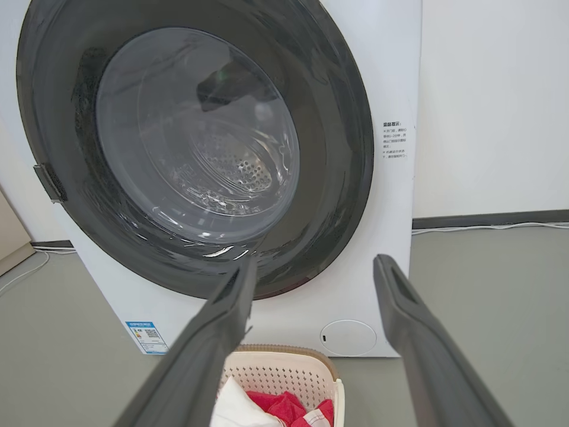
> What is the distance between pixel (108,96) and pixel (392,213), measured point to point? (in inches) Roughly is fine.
The real-world distance between pixel (108,96) and pixel (392,213) is approximately 17 inches.
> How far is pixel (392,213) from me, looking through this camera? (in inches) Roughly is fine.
Seen from the camera, pixel (392,213) lies at a depth of 16 inches.
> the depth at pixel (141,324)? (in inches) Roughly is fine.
Pixel (141,324) is at a depth of 24 inches.
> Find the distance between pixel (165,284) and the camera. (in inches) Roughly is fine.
The camera sees pixel (165,284) at a depth of 20 inches.
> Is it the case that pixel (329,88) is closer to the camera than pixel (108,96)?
yes
